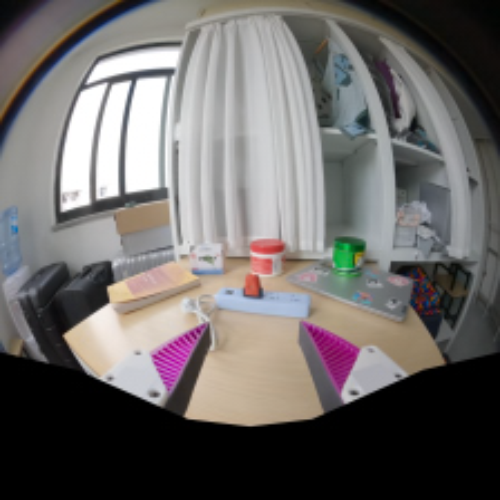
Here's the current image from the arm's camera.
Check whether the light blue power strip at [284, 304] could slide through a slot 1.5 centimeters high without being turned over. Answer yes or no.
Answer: No.
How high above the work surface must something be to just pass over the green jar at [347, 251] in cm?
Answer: 10.2
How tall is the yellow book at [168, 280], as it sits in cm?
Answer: 3.2
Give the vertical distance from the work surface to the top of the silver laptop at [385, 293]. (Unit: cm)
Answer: 1.8
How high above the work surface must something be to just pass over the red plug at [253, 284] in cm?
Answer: 7.6
